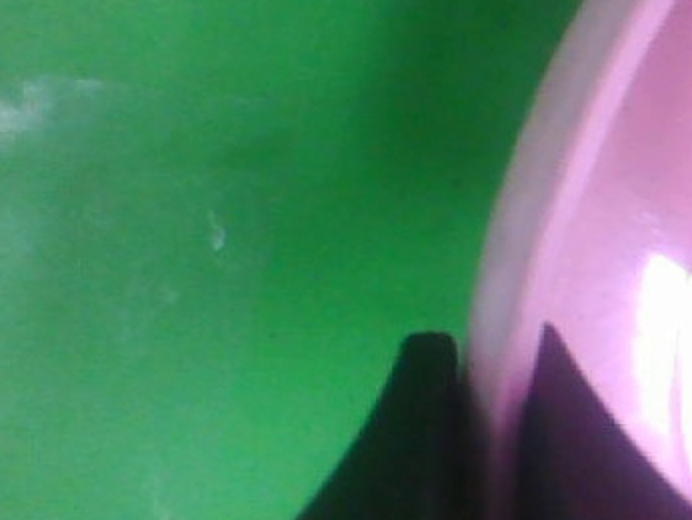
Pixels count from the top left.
Operator: What's the camera depth reading for pixel (x=331, y=493) (metres)? Leave out the unit.
Robot: 0.083
Operator: Depth to pixel (x=675, y=243), please. (Unit: metres) Leave out the unit.
Robot: 0.123
Operator: Estimate the distance that separates pixel (x=331, y=493) and pixel (x=675, y=243). (Unit: metres) Leave out the unit.
Robot: 0.062
Operator: If you measured straight from pixel (x=317, y=261) to pixel (x=143, y=439) with a ruler, what would you get (metres)? Leave out the unit.
Robot: 0.045
Operator: What's the straight distance from pixel (x=209, y=505) over to pixel (x=73, y=325) (metres)? Leave out the unit.
Robot: 0.045
Operator: What distance separates pixel (x=209, y=505) from the camera (metres)? Leave out the unit.
Robot: 0.200
Operator: What distance separates pixel (x=317, y=261) from the camera (metres)? Leave out the unit.
Robot: 0.186
